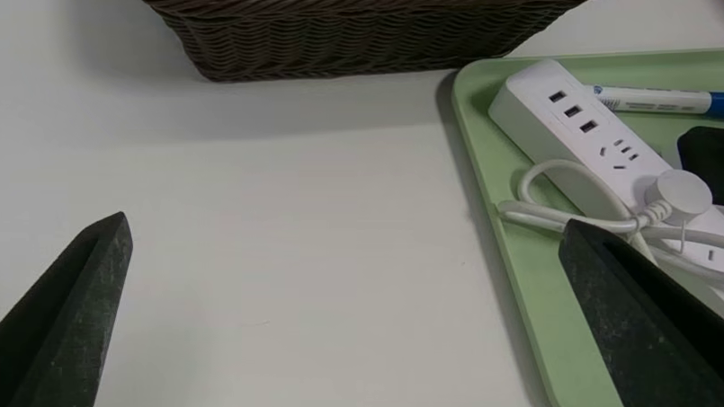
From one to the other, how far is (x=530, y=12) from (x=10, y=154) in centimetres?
32.8

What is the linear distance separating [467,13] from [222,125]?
0.541 ft

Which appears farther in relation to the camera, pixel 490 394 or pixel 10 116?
pixel 10 116

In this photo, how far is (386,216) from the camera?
1.186 feet

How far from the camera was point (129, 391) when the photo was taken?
0.913ft

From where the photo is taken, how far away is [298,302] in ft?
1.051

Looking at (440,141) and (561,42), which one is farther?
(561,42)

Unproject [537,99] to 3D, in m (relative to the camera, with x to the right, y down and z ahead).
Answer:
(0.110, -0.065, 0.387)

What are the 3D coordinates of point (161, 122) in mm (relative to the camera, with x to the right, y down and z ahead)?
(-131, -53, 371)

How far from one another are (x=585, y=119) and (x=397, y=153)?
118mm

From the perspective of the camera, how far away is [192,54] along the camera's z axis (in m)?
0.373

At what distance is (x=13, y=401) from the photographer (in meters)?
0.069

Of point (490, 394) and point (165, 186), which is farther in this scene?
point (165, 186)

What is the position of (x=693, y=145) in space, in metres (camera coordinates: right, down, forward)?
(0.204, -0.035, 0.386)

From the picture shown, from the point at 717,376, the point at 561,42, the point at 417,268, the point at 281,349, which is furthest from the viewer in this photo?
the point at 561,42

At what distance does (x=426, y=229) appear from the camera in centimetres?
36.1

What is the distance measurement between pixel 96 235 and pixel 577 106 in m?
0.345

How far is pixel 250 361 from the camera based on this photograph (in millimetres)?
298

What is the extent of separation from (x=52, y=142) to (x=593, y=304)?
1.112 ft

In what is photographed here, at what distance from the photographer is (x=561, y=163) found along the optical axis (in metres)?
0.370

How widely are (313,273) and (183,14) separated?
15.7cm

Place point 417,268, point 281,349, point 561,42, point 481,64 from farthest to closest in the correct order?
point 561,42 > point 481,64 > point 417,268 > point 281,349

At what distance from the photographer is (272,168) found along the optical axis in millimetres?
366
